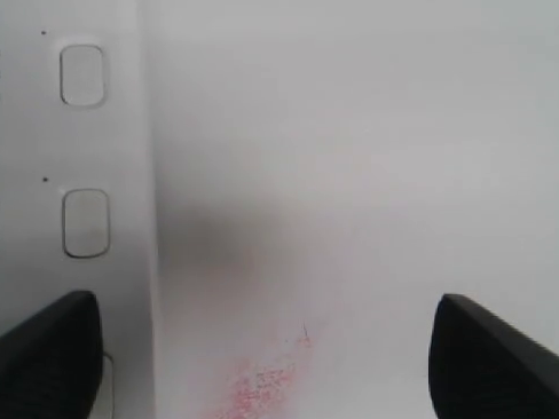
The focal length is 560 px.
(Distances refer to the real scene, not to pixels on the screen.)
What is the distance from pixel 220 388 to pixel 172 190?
0.205 feet

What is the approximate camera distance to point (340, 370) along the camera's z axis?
175 millimetres

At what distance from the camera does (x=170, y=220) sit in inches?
6.94

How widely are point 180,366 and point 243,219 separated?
49 millimetres

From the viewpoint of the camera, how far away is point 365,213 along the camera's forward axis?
0.613 feet

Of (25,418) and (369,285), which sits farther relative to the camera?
(369,285)

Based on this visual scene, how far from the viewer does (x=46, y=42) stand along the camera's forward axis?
15.5 cm

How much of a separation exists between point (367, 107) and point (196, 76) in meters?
0.059

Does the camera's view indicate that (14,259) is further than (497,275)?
No

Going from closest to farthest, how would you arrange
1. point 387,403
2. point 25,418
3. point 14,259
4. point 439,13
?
1. point 25,418
2. point 14,259
3. point 387,403
4. point 439,13

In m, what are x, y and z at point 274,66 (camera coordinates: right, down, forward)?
(-0.002, -0.049, 0.193)

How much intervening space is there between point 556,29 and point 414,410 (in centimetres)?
14.6

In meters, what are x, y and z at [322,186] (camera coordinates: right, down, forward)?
(0.014, -0.008, 0.187)

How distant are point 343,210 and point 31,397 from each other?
0.124m

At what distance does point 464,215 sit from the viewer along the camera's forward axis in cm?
19.2

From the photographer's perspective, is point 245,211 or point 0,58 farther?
point 245,211

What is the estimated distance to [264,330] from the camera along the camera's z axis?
0.174 m

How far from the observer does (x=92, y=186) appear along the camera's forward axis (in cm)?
14.9

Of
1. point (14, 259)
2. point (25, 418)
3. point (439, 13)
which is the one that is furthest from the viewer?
point (439, 13)

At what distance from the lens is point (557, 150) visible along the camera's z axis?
0.202 m

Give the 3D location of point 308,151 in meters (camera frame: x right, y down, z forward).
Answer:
(0.010, -0.019, 0.188)

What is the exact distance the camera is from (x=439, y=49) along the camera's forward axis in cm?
20.3
